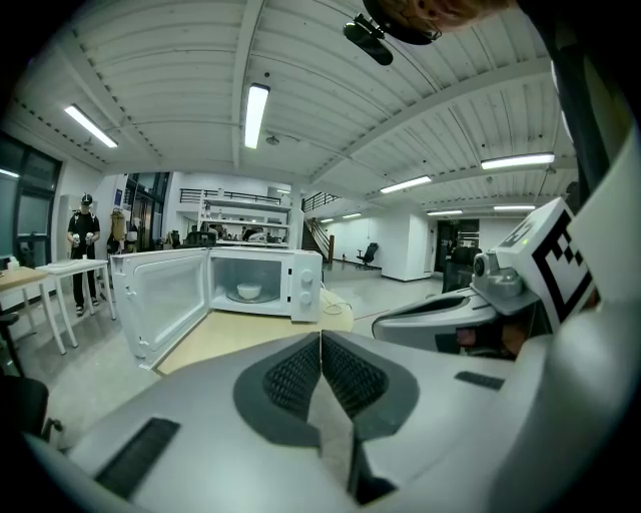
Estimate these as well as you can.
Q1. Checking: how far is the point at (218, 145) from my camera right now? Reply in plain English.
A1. I'd estimate 224.5 cm.

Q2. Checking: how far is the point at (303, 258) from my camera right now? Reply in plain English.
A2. I'd estimate 50.6 cm.

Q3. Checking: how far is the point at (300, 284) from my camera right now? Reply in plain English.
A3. I'd estimate 51.1 cm.

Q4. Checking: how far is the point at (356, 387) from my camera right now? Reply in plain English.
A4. I'd estimate 6.6 cm.

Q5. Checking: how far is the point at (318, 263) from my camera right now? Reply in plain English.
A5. I'd estimate 51.0 cm.

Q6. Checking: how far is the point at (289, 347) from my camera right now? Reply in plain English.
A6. I'd estimate 7.8 cm.

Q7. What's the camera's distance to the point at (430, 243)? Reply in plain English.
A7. That's 497.6 cm.

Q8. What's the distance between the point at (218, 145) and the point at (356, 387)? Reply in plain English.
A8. Estimated: 370.8 cm.

